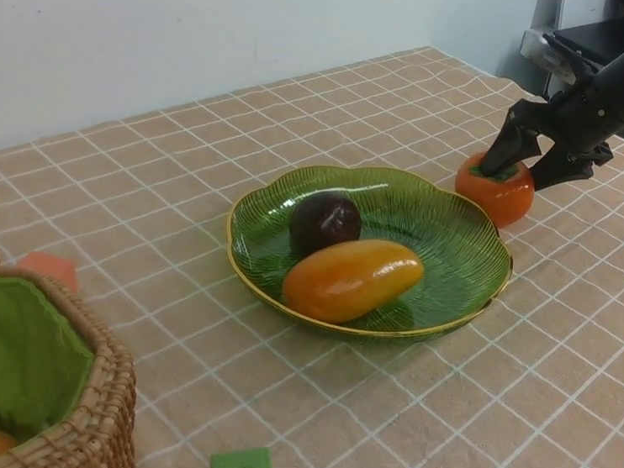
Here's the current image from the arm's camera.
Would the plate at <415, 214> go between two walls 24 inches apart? Yep
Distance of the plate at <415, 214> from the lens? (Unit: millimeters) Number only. 748
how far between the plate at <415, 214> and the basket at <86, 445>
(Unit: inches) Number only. 17.0
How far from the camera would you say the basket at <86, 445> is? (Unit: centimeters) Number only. 35.3
